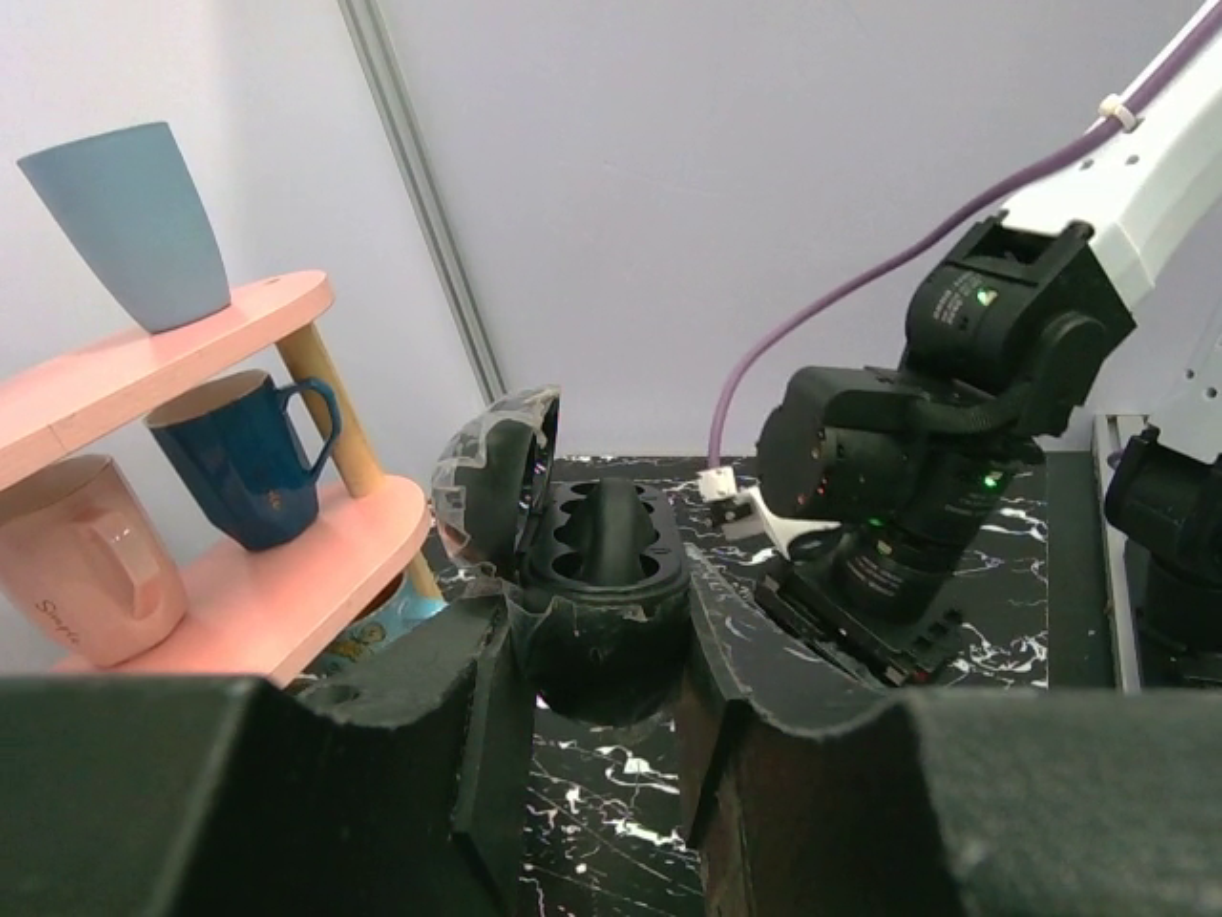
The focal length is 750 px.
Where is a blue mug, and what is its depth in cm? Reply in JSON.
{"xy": [226, 438], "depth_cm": 47.6}
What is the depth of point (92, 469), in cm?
41.8
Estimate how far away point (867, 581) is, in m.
0.387
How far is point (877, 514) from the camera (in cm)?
34.3
